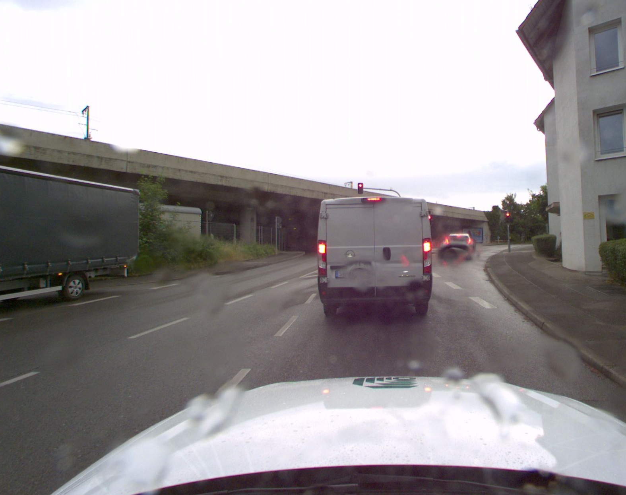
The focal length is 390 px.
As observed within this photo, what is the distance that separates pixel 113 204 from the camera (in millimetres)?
12929

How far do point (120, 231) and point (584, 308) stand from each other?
12939 millimetres

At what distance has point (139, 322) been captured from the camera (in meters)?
7.97

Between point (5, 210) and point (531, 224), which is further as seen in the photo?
point (531, 224)

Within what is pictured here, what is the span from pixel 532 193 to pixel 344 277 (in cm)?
2988

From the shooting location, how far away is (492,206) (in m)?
69.2

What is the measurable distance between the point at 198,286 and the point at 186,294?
1807 mm

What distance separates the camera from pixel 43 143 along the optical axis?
85.5 feet

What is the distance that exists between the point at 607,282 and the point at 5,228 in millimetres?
14192

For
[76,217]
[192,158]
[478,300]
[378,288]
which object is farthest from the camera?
[192,158]

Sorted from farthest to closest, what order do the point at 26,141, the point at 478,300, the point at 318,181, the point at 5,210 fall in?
1. the point at 318,181
2. the point at 26,141
3. the point at 5,210
4. the point at 478,300

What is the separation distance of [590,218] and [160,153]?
28472 millimetres

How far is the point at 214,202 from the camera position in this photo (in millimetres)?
37589

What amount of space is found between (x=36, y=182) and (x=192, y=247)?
10302 millimetres

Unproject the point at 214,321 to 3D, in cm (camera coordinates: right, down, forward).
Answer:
(-173, 135, 767)

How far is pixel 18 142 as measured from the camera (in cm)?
2534

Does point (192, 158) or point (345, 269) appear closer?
point (345, 269)

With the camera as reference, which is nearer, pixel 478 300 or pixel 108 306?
pixel 478 300

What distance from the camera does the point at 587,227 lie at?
35.8 ft

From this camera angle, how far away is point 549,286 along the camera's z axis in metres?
9.01

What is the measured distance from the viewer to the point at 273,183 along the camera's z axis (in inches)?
1440

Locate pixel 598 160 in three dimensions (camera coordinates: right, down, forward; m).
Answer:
(8.96, -2.70, 10.64)

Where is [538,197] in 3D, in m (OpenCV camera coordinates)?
(19.42, -4.17, 30.18)
